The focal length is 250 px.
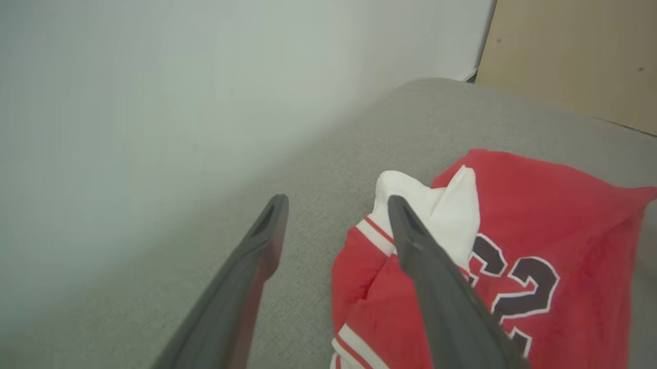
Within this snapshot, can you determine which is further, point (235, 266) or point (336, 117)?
point (336, 117)

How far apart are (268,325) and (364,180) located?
0.658ft

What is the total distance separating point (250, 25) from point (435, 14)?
2.172ft

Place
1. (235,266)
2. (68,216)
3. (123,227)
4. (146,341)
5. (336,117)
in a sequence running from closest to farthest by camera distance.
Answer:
(235,266) < (146,341) < (68,216) < (123,227) < (336,117)

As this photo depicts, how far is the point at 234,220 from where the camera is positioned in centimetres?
29.6

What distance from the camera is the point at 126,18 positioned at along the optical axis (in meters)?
0.30

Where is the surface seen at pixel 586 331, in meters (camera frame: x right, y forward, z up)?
(0.186, 0.167, -0.099)

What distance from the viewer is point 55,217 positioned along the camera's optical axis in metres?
0.32

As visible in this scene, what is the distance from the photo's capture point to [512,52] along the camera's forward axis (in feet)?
3.35

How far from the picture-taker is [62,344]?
0.21 m

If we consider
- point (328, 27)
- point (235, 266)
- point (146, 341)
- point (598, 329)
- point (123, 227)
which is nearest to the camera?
point (235, 266)

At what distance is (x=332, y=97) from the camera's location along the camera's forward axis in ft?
2.00

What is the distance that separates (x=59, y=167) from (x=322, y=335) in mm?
395

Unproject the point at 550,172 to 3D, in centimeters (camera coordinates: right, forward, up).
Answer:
(21.9, 23.9, 2.2)

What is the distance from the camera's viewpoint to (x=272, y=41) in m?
0.44

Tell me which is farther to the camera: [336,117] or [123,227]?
[336,117]

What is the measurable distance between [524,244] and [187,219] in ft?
1.66

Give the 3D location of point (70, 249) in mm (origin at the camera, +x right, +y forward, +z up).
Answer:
(-385, 349, -82)

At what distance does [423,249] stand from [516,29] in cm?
135.1

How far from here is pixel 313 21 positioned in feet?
1.59

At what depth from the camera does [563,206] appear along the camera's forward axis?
219mm

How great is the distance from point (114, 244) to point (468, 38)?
134.7 cm

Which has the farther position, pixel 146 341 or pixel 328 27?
pixel 328 27
